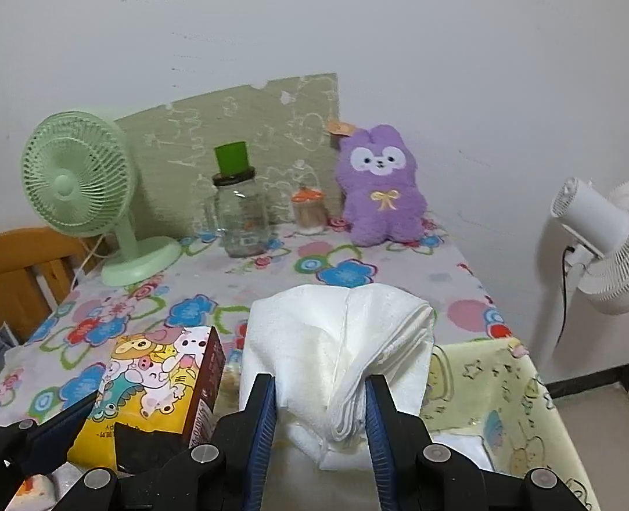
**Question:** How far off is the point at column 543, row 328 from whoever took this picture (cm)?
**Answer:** approximately 81cm

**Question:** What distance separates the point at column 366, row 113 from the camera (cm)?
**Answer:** approximately 62cm

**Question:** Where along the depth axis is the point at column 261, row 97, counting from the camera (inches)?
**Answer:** approximately 24in

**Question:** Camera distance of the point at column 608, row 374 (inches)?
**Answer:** approximately 36in

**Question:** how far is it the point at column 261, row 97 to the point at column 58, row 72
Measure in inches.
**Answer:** approximately 19in

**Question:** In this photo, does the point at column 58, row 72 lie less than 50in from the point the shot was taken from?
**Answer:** yes

